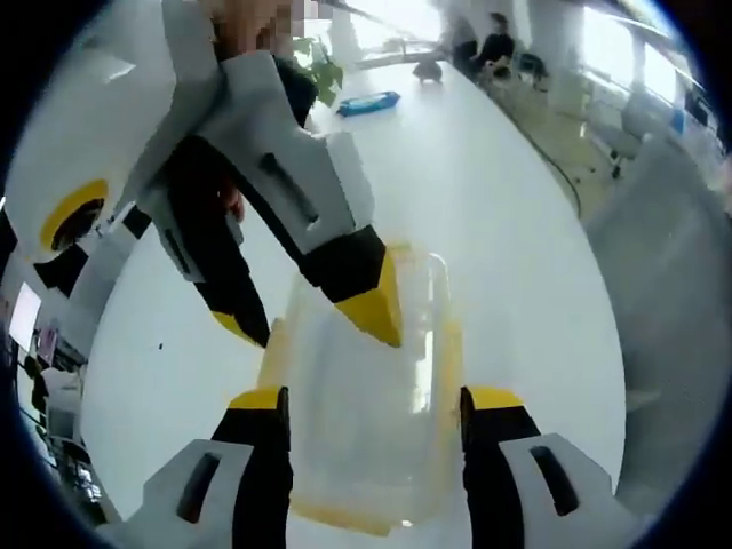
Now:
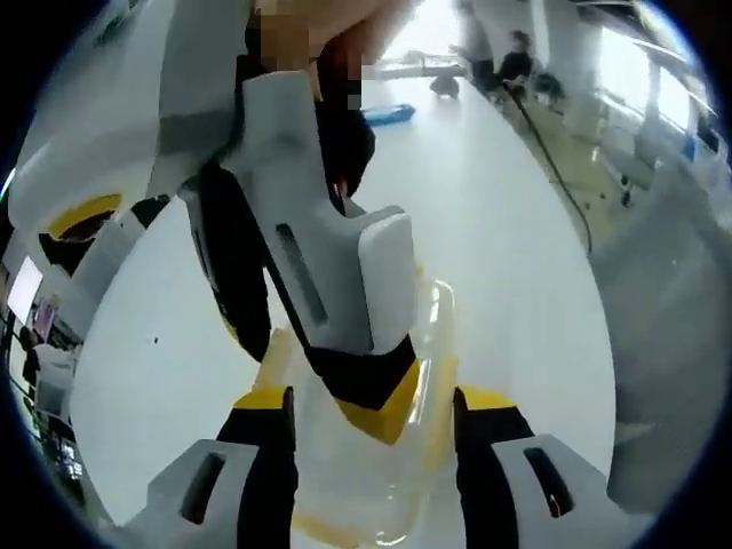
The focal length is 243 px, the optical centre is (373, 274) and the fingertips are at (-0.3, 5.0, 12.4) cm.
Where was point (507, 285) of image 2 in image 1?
[502, 264]
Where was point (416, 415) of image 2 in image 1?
[423, 403]
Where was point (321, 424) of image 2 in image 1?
[329, 411]
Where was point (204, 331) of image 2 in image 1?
[206, 331]
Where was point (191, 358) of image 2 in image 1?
[196, 360]
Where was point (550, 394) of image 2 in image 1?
[555, 379]
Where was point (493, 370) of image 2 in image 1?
[495, 359]
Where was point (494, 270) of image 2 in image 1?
[488, 249]
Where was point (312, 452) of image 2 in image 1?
[322, 440]
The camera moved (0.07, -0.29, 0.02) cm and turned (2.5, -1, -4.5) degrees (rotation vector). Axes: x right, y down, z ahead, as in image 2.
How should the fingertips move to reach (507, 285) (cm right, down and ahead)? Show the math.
In image 1: (502, 264)
Lens distortion: too large to triangulate
Estimated depth ≈ 22.1 cm
Right of the camera ≈ 13.6 cm
Down from the camera ≈ 1.1 cm
From the fingertips = (right, down, depth) - fingertips = (13.6, 1.1, 22.1) - (-0.3, 5.0, 12.4) = (13.9, -3.9, 9.7) cm
Would the fingertips close on that exact spot? no
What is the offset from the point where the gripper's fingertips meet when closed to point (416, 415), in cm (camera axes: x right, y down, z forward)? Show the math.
In image 1: (423, 403)
Lens distortion: too large to triangulate
Estimated depth ≈ 16.7 cm
Right of the camera ≈ 3.4 cm
Down from the camera ≈ 11.2 cm
From the fingertips = (right, down, depth) - fingertips = (3.4, 11.2, 16.7) - (-0.3, 5.0, 12.4) = (3.7, 6.2, 4.3) cm
Would the fingertips close on that exact spot? no
